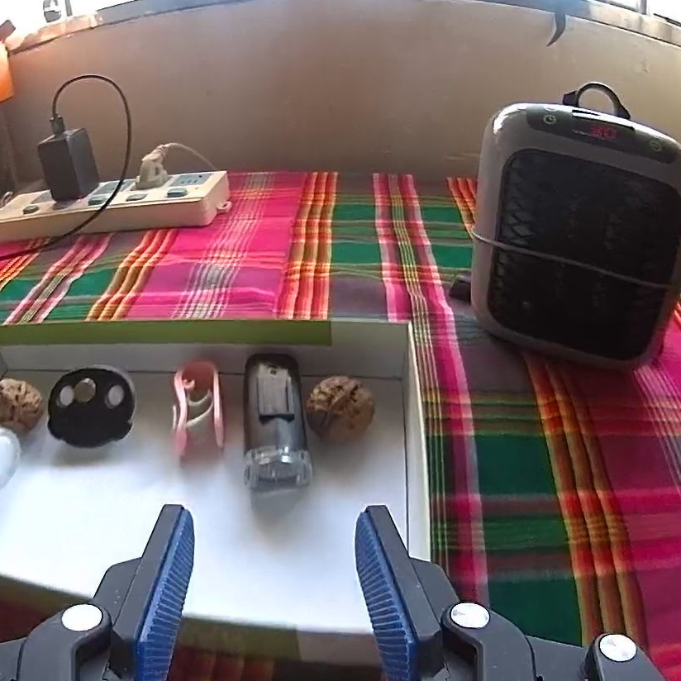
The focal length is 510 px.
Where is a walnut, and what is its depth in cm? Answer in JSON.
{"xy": [340, 409], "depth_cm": 21.3}
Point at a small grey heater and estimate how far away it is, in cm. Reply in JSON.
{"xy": [588, 204], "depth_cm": 19.1}
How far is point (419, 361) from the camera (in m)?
0.265
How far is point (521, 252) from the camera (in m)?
0.222
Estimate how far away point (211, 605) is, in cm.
17.6
